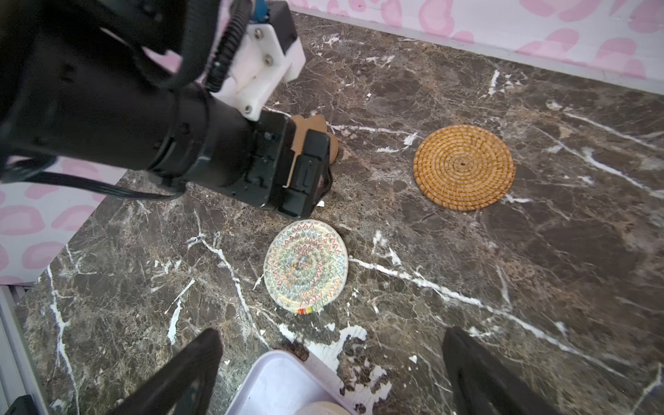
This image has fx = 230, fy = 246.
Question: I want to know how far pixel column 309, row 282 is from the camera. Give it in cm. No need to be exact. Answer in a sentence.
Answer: The camera sees pixel column 309, row 282 at a depth of 27 cm.

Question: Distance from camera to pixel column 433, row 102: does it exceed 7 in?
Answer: Yes

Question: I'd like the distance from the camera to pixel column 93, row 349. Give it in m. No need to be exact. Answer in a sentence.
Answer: The camera is separated from pixel column 93, row 349 by 0.33 m.

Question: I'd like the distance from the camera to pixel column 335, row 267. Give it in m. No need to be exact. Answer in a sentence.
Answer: The camera is separated from pixel column 335, row 267 by 0.27 m.

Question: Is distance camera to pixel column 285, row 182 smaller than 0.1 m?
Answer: No

